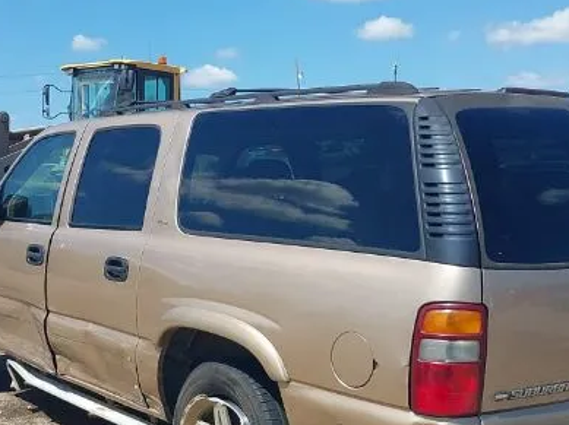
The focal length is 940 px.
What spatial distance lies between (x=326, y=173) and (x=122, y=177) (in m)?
1.53

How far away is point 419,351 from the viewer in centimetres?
323

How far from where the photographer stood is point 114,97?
58.8 feet

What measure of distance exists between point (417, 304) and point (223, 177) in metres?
1.40

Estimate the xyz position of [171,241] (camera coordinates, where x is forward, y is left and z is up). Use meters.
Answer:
(4.40, 0.53, -0.14)

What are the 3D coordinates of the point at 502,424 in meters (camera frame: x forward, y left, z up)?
(3.28, -0.75, -0.74)

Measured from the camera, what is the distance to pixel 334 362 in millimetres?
3505

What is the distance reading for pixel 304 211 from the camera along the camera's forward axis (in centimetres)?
384

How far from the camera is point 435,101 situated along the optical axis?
3579mm

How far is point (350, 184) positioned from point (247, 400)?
1.00m

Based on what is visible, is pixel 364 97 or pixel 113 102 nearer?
pixel 364 97

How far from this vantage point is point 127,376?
15.3 feet

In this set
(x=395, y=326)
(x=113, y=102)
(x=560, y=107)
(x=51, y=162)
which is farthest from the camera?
(x=113, y=102)

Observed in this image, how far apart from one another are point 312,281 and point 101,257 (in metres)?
1.59

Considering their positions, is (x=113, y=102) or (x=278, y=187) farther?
(x=113, y=102)

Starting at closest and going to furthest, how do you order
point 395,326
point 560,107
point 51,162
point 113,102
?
point 395,326, point 560,107, point 51,162, point 113,102

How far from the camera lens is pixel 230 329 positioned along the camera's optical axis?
3.91 m

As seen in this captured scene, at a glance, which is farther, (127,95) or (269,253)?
(127,95)

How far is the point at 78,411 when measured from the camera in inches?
253

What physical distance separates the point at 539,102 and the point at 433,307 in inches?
44.5

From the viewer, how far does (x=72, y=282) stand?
500 cm

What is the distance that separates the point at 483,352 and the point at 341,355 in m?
0.53

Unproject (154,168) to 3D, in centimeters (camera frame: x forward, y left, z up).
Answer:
(473, 66, 22)
